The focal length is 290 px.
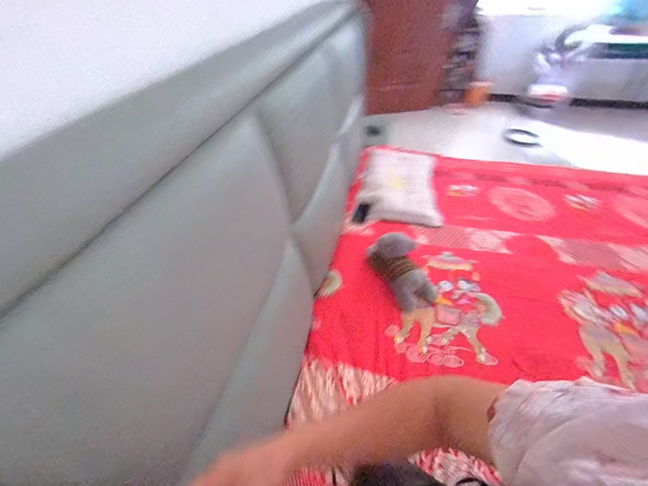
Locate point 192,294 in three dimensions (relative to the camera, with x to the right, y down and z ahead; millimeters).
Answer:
(-308, 121, 676)

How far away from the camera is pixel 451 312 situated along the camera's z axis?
1029 mm

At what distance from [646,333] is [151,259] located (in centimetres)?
152.9

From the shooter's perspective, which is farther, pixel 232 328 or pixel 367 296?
pixel 367 296

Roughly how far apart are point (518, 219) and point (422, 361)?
91.9cm

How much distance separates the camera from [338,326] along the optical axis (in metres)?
0.962

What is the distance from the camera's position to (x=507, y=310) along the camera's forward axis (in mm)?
1036

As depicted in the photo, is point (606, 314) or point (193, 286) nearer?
point (193, 286)

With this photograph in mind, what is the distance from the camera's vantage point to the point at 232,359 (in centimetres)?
66.6

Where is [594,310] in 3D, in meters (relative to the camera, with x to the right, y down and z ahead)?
(0.977, 0.244, 1.028)

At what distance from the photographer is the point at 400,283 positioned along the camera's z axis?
1076 mm

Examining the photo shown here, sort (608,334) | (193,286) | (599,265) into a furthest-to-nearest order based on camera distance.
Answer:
1. (599,265)
2. (608,334)
3. (193,286)

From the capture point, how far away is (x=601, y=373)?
34.20 inches

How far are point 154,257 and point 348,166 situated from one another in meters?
0.979

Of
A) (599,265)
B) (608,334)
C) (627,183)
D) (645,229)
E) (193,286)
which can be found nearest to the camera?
(193,286)

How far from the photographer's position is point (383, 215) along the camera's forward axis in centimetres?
140.2

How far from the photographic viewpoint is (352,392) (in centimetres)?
85.4

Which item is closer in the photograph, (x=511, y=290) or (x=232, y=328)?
(x=232, y=328)

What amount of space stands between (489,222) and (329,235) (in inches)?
32.16

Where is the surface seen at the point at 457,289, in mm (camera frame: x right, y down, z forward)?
(511, 176, 1091)

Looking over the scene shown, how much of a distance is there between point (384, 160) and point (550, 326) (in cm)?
107.1

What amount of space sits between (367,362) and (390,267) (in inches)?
14.14

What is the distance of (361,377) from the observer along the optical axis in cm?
88.0
